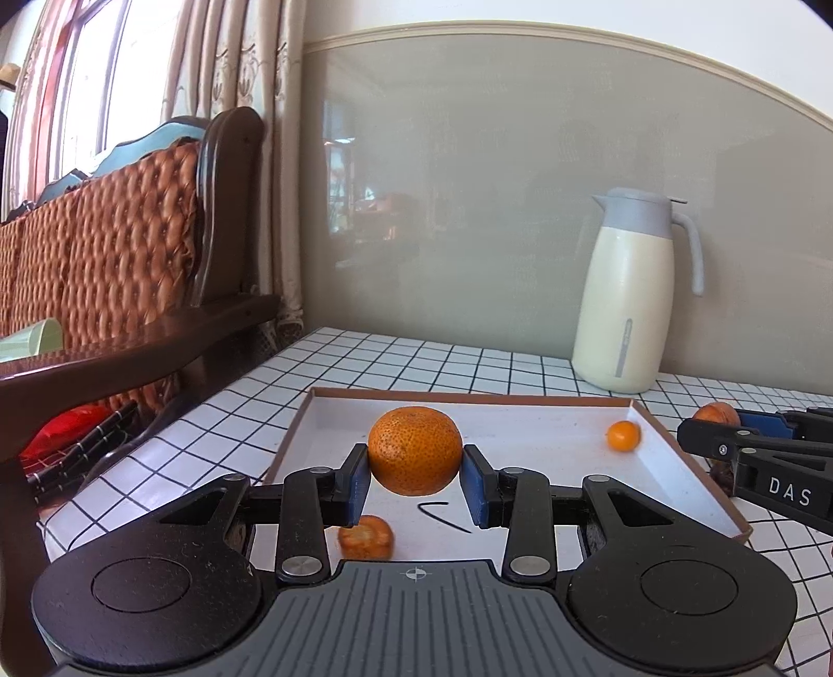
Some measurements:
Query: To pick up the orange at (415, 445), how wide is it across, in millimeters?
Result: about 34mm
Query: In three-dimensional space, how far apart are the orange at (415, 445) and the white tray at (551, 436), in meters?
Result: about 0.285m
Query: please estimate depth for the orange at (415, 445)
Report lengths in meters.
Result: about 0.133m
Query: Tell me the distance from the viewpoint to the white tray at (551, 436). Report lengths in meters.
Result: about 0.378m
